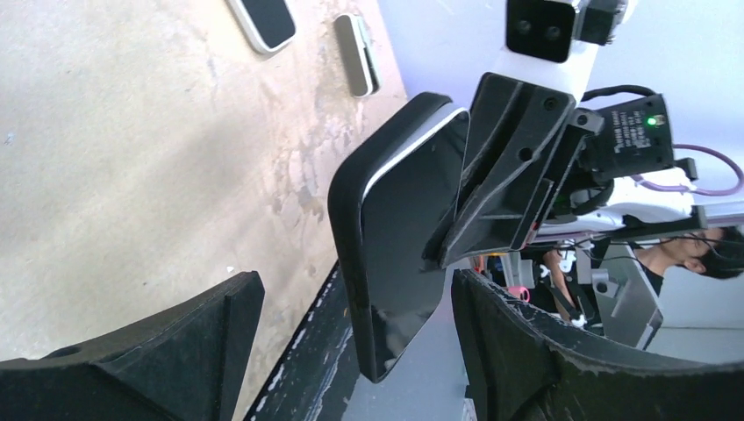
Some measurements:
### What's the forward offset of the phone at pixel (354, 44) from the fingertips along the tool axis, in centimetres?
41.0 cm

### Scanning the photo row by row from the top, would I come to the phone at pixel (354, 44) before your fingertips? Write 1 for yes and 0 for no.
1

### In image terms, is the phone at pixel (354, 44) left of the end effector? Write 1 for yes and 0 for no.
1

